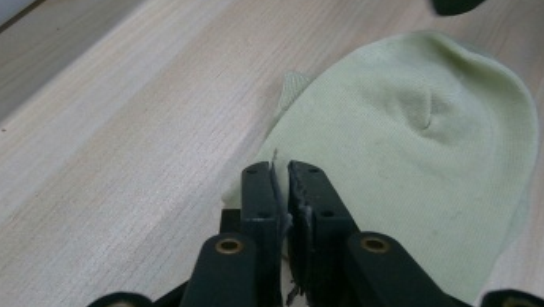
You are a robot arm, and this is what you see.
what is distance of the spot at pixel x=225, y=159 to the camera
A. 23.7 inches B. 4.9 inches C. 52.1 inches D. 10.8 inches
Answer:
B
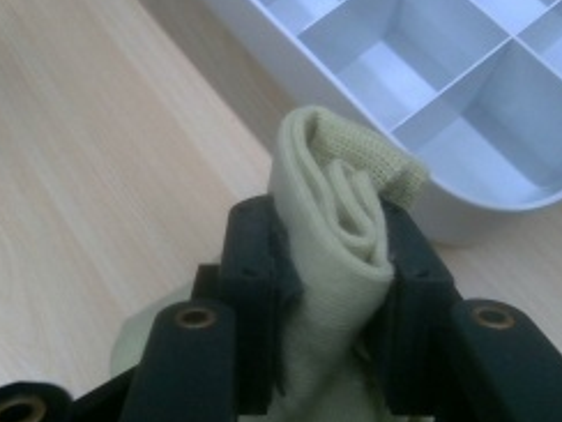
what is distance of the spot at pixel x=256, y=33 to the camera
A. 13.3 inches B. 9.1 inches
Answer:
B
